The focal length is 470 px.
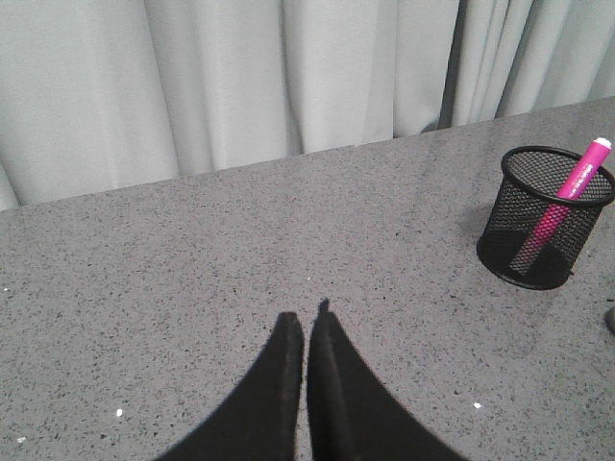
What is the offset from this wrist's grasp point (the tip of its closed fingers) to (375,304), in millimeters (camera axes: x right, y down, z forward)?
(55, 44, 273)

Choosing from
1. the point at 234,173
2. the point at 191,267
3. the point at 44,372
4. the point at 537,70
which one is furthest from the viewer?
the point at 537,70

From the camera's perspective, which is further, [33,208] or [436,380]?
[33,208]

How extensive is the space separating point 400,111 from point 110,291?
0.444 m

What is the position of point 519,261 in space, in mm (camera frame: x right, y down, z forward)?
(181, 43, 410)

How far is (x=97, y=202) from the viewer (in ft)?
1.572

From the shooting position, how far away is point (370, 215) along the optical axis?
0.488 meters

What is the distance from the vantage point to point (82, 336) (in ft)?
1.153

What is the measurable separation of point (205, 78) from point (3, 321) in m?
0.283

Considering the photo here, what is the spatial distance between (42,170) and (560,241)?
19.17 inches

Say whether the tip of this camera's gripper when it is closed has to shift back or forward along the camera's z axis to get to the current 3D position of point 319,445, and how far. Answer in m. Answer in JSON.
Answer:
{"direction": "back", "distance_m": 0.033}

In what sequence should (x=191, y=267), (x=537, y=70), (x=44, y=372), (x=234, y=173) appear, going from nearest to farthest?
(x=44, y=372)
(x=191, y=267)
(x=234, y=173)
(x=537, y=70)

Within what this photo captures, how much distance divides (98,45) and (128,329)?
0.244m

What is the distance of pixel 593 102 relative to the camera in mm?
732

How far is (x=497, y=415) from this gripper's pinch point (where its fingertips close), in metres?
0.256

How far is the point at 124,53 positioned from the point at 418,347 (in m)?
0.354

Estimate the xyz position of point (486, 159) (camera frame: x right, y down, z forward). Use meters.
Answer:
(0.220, -0.064, 0.586)

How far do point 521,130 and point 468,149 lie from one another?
0.103m

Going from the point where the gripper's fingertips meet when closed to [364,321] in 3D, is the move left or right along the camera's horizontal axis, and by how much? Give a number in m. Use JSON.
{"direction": "right", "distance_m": 0.045}

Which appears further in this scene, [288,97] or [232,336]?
[288,97]

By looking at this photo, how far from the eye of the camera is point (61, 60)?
1.396 ft

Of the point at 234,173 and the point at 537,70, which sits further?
the point at 537,70

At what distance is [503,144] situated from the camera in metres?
0.618

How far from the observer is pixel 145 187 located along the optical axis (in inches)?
19.83

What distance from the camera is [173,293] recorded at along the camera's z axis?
388 mm

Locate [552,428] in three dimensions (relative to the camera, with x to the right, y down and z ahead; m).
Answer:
(0.158, 0.141, 0.310)

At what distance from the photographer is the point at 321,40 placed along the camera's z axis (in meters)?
0.512
